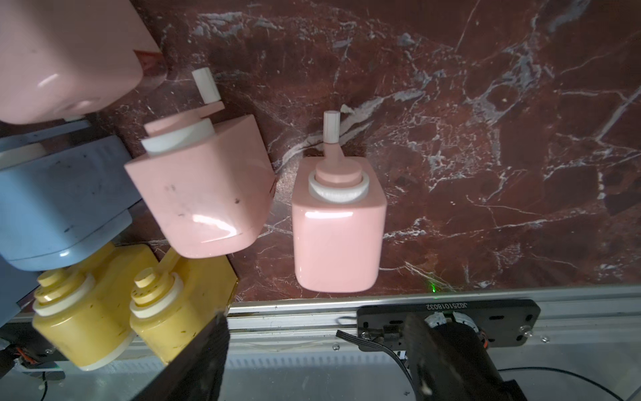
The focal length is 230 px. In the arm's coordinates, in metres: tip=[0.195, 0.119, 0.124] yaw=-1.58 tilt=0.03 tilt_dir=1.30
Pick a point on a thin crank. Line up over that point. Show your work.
Thin crank: at (331, 129)
Where the gripper would land: (318, 257)
Error right in the picture ≈ 0.007 m
Error up in the picture ≈ 0.057 m
Picture right, in the arm's axes = (cos(yaw), sin(yaw)) = (cos(-1.58), sin(-1.58)) = (-0.009, -1.000)
Picture up, in the arm's axes = (-sin(yaw), cos(yaw)) = (1.000, -0.009)
Move = error right × picture right + error up × picture up = 0.007 × (-0.009, -1.000) + 0.057 × (1.000, -0.009) = (0.057, -0.008) m
Target = tip + move = (0.195, 0.119) + (0.057, -0.008) = (0.252, 0.111) m
Length of the move = √(0.057² + (-0.008)²) = 0.058 m
Lined up already (within 0.02 m)? 0.058 ≥ 0.02, so no
